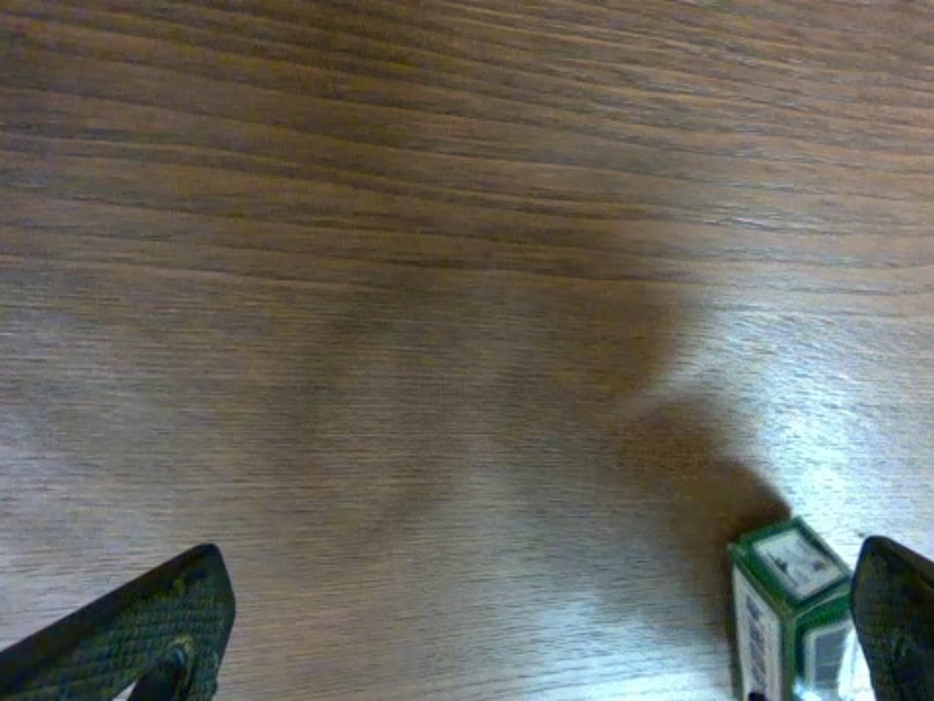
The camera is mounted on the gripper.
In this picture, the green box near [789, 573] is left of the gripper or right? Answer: right
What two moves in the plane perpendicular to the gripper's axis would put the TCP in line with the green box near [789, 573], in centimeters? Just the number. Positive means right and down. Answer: 7.2, 6.8
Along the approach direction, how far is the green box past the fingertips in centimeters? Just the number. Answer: 6.7
